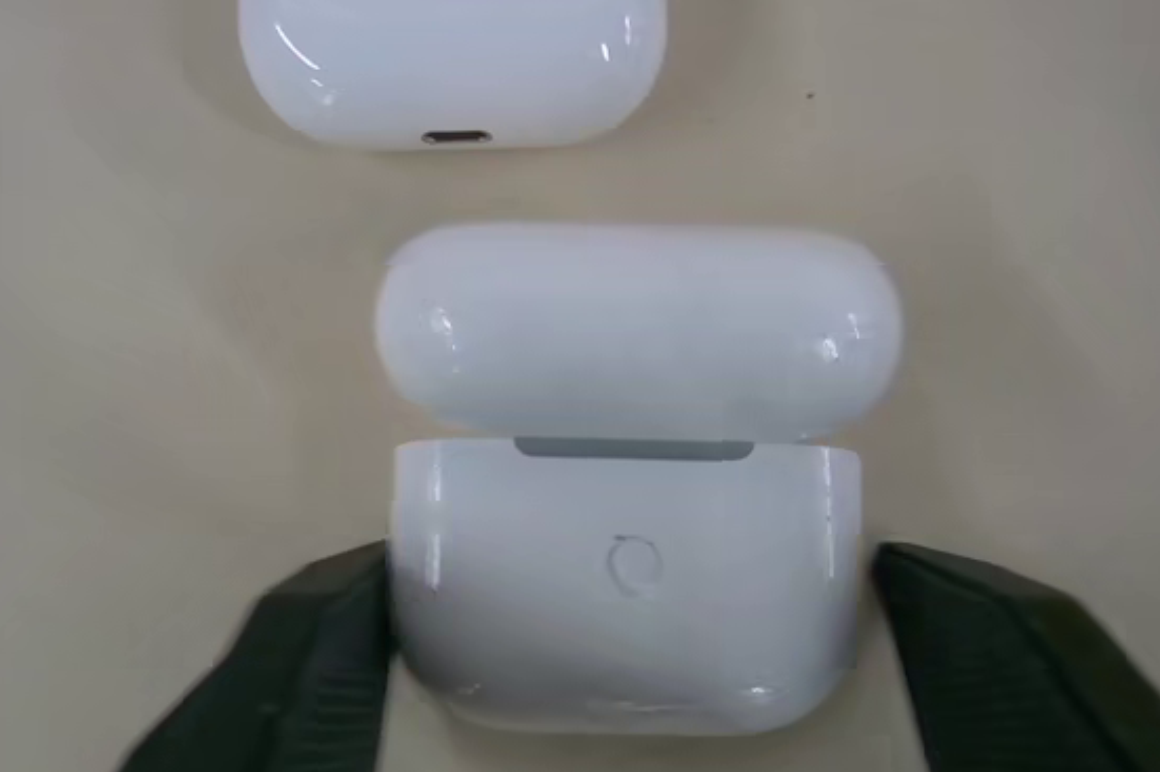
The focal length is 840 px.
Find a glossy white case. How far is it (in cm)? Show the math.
Location: (361, 70)
Edges: (251, 72), (657, 72)
Size in the image = 657 - 251 = 406 px
True size: about 4.7 cm
Depth = focal length * true size / size in the image = 840 * 4.7 / 406 = 9.7 cm
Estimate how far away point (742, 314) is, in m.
0.075
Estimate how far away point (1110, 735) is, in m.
0.061
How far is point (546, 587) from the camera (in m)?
0.086
